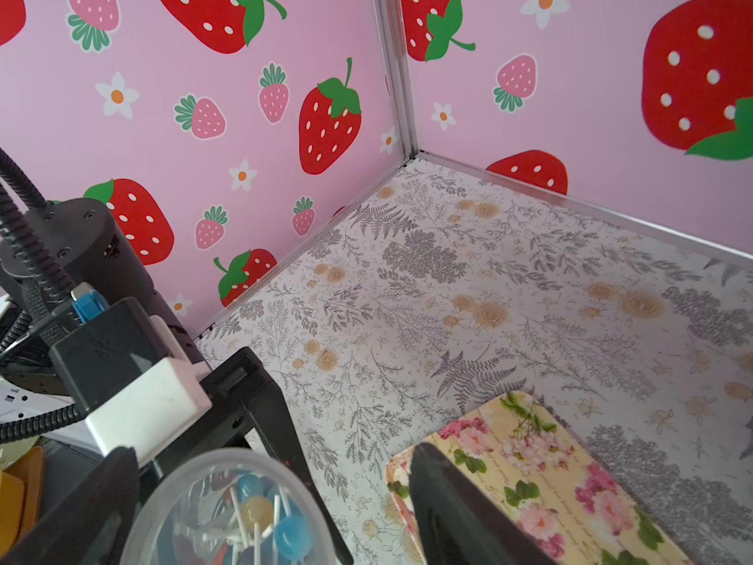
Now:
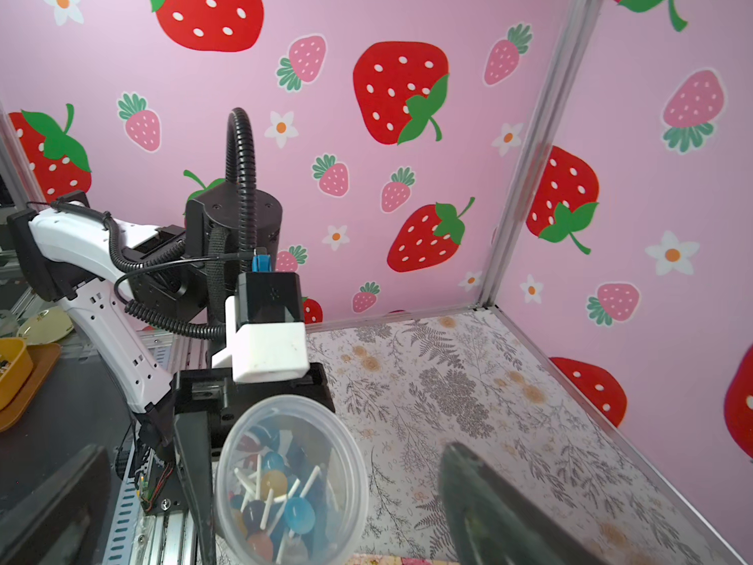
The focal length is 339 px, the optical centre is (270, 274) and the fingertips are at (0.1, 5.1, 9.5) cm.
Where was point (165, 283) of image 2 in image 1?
[34, 361]
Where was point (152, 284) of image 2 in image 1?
[21, 371]
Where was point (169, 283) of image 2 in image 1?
[40, 357]
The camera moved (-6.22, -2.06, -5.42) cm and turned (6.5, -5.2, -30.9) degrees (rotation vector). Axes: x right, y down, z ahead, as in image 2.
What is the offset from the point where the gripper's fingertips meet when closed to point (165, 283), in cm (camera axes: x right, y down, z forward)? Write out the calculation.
Same point in image 1: (34, 361)
Lens distortion: small
With the camera's turn undone = (34, 361) rotated by (-6.5, 5.2, 30.9) degrees = (53, 273)
Shift in x = 53 - 165 = -112 px
Pixels from centre = 53 - 270 = -217 px
Depth = (focal length * move right - pixels from centre * move ahead) / shift = (339 * (-6.22) - (-217) * (-5.42)) / (-112) = (-2108.58 - 1176.14) / (-112) = -3284.72 / (-112) = 29.3 cm
Right of the camera = (x - centre x) * depth / focal length = (165 - 270) * 29.3 / 339 = -9.1 cm
Down from the camera = (y - centre y) * depth / focal length = (283 - 274) * 29.3 / 339 = 0.8 cm
From the fingertips = (right, down, depth) - fingertips = (-9.1, 0.8, 29.3) - (0.1, 5.1, 9.5) = (-9.2, -4.3, 19.8) cm
Between the fingers? no
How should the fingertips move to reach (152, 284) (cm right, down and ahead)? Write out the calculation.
Same point in image 1: (21, 371)
Lens distortion: small
With the camera's turn undone = (21, 371) rotated by (-6.5, 5.2, 30.9) degrees = (38, 275)
Shift in x = 38 - 152 = -114 px
Pixels from centre = 38 - 270 = -232 px
Depth = (focal length * move right - pixels from centre * move ahead) / shift = (339 * (-6.22) - (-232) * (-5.42)) / (-114) = (-2108.58 - 1257.44) / (-114) = -3366.02 / (-114) = 29.5 cm
Right of the camera = (x - centre x) * depth / focal length = (152 - 270) * 29.5 / 339 = -10.3 cm
Down from the camera = (y - centre y) * depth / focal length = (284 - 274) * 29.5 / 339 = 0.9 cm
From the fingertips = (right, down, depth) - fingertips = (-10.3, 0.9, 29.5) - (0.1, 5.1, 9.5) = (-10.4, -4.2, 20.0) cm
Between the fingers? no
